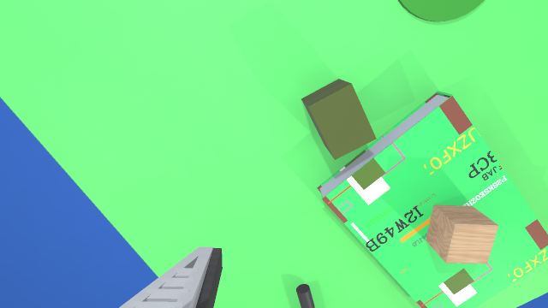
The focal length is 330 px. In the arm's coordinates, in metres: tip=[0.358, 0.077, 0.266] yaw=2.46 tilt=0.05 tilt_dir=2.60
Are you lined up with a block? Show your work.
Block: pixel (339, 118)
Spot straight below the gripper: (294, 110)
Offset right in the image ≈ 0.030 m
Offset up in the image ≈ 0.001 m
Image right, in the arm's axes = (cos(yaw), sin(yaw)) = (cos(2.46), sin(2.46)) = (-0.777, 0.630)
Image up, in the arm's axes = (-sin(yaw), cos(yaw)) = (-0.630, -0.777)
Move = offset right * image right + offset up * image up = 0.030 * (-0.777, 0.630) + 0.001 * (-0.630, -0.777) = (-0.024, 0.018) m
Goal = tip + move = (0.358, 0.077) + (-0.024, 0.018) = (0.334, 0.095) m
Length of the move = sqrt((-0.024)^2 + 0.018^2) = 0.030 m
Lined up (within 0.02 m)? 0.030 >= 0.02, so no
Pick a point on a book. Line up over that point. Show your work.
Book: pixel (422, 179)
Spot straight below the gripper: (294, 110)
Offset right in the image ≈ 0.113 m
Offset up in the image ≈ -0.055 m
Image right, in the arm's axes = (cos(yaw), sin(yaw)) = (cos(2.46), sin(2.46)) = (-0.777, 0.630)
Image up, in the arm's axes = (-sin(yaw), cos(yaw)) = (-0.630, -0.777)
Move = offset right * image right + offset up * image up = 0.113 * (-0.777, 0.630) + (-0.055) * (-0.630, -0.777) = (-0.053, 0.114) m
Goal = tip + move = (0.358, 0.077) + (-0.053, 0.114) = (0.305, 0.191) m
Length of the move = sqrt((-0.053)^2 + 0.114^2) = 0.126 m
Lined up to begin with (within 0.02 m)? 0.126 >= 0.02, so no
